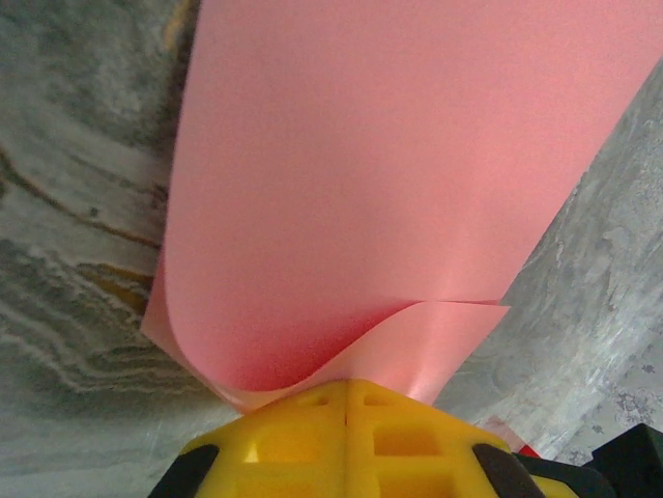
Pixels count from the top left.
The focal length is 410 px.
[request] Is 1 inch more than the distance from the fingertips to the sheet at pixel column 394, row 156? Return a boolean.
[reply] False
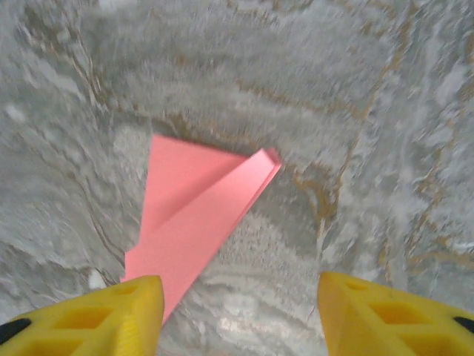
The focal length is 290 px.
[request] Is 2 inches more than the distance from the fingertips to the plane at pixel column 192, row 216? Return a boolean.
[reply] False
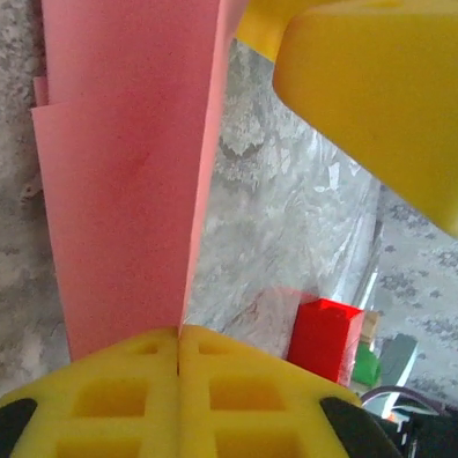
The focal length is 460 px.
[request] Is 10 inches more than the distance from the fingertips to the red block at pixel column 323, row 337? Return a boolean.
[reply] True
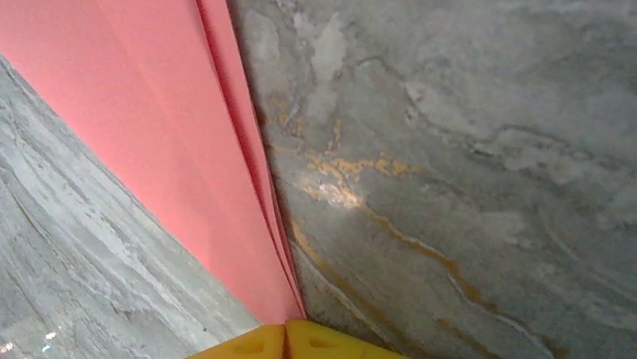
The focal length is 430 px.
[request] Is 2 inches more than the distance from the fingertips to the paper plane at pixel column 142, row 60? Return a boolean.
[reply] False
